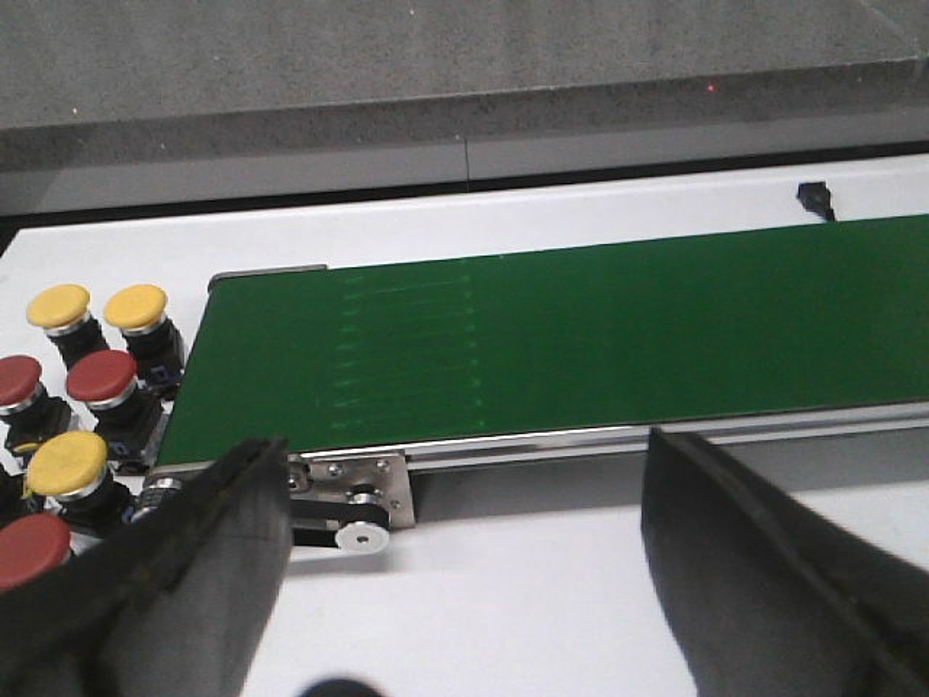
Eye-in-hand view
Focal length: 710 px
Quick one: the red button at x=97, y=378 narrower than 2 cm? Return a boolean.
False
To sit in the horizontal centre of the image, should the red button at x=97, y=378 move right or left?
right
